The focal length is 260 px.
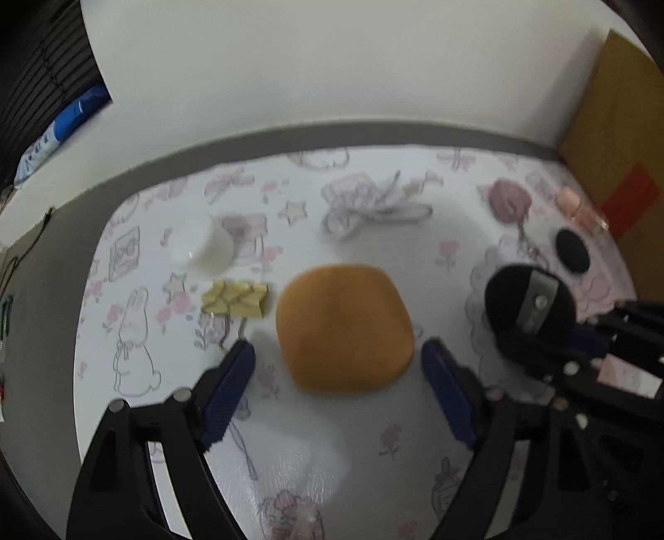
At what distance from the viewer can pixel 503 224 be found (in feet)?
0.499

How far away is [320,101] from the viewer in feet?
0.611

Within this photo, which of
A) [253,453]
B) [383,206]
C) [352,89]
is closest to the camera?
[253,453]

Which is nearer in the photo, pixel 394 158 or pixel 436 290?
pixel 436 290

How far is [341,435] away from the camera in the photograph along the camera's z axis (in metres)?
0.099

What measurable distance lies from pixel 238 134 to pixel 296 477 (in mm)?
262

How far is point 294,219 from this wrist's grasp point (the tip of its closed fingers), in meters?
0.077

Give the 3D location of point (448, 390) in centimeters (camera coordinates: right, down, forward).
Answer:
(4.0, 4.3, 8.2)

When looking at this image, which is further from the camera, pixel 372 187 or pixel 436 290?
pixel 372 187

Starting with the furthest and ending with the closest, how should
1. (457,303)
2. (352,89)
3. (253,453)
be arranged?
(352,89) > (457,303) > (253,453)

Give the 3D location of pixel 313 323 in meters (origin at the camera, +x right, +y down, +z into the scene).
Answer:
(-0.011, 0.021, 0.110)

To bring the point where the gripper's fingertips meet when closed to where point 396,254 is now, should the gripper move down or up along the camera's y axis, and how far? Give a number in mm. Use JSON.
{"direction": "up", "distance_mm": 47}

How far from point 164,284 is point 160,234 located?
0.147 feet

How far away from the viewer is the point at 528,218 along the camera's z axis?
0.157 m

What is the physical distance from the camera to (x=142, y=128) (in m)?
0.160

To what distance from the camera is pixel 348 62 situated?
0.154 metres

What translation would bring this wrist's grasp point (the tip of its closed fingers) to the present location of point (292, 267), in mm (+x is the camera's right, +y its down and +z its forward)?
(-25, -39, 6)

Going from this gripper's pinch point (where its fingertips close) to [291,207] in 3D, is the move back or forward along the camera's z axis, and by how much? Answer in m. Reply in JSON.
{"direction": "forward", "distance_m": 0.025}

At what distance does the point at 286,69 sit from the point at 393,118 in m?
0.110

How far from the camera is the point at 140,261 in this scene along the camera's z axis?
0.459 ft

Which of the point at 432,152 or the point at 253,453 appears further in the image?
the point at 432,152

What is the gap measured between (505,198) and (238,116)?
0.742ft

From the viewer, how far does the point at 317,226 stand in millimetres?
149

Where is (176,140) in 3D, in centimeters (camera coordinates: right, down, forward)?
(-15.9, -13.2, 18.6)

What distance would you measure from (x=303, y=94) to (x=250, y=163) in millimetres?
78

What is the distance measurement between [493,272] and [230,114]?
24.2 centimetres

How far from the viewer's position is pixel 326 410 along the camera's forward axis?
0.104 meters
